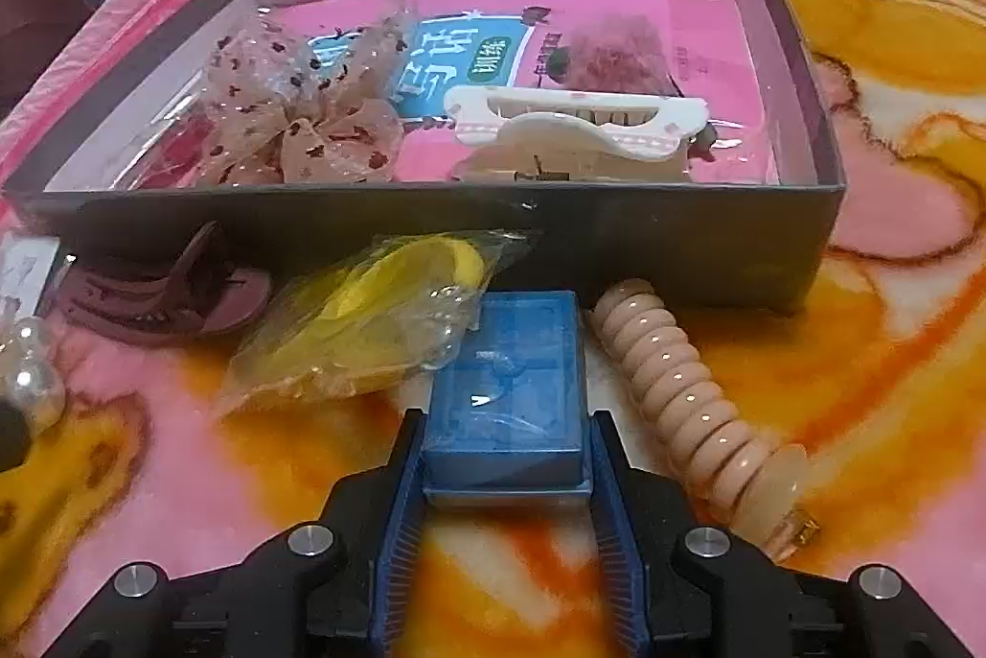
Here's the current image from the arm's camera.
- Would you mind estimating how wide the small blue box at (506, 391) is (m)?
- 0.030 m
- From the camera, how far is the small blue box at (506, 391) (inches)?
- 4.4 in
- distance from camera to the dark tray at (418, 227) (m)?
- 0.136 m
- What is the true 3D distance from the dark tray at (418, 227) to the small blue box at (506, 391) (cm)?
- 4.6 cm
